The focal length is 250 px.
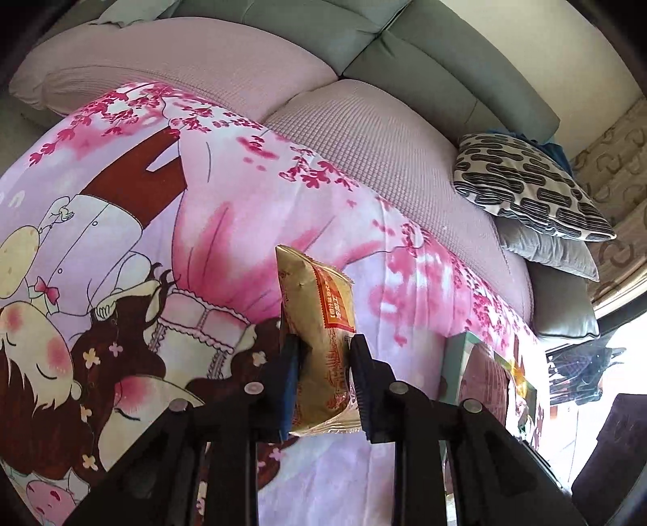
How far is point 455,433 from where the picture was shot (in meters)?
0.064

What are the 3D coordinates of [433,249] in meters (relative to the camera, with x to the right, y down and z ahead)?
(0.148, -0.039, 0.306)

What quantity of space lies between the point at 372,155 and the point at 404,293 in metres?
0.222

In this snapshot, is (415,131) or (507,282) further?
(415,131)

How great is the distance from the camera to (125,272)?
127 mm

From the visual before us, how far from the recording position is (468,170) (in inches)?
16.17

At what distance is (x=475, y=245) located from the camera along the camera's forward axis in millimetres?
388

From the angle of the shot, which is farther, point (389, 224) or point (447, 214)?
point (447, 214)

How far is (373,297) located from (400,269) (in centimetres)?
5.6

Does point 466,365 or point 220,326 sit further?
point 466,365

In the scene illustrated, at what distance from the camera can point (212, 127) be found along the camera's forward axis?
0.700ft

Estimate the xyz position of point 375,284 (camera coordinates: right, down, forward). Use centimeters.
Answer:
(5.0, 0.5, 23.4)

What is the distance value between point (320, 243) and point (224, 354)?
12.6 centimetres

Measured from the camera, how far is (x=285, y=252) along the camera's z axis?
0.124 m

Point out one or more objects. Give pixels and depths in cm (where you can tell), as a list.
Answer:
- pink cartoon cloth [201, 242]: 16.5 cm
- grey pillow [545, 247]

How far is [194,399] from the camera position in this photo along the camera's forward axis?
12.9 cm

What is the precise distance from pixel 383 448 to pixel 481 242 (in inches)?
15.69

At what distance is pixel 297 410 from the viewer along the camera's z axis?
105mm
